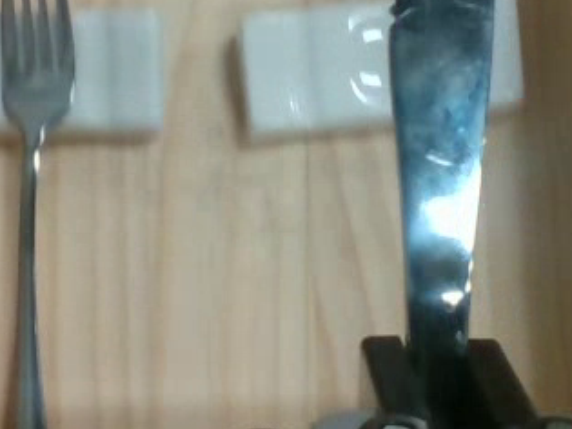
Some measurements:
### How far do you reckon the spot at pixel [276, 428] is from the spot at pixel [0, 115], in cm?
15.6 cm

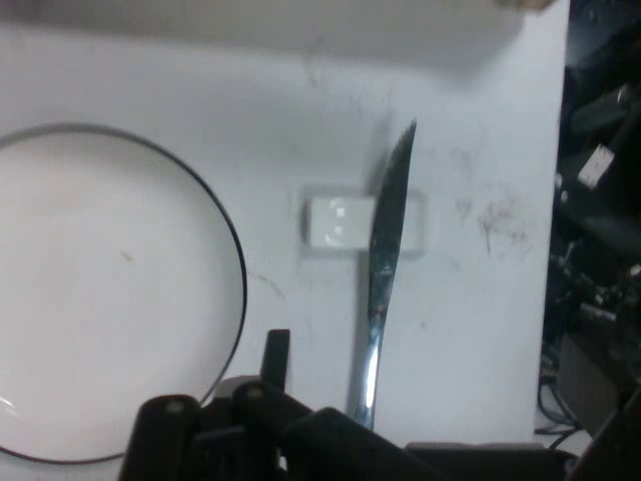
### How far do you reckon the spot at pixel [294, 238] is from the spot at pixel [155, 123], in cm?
10.4 cm

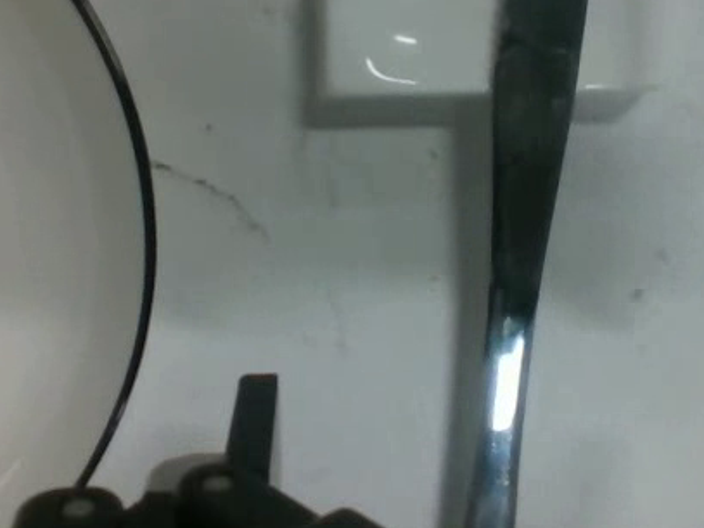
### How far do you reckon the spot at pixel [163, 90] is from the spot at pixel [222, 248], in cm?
3.6 cm

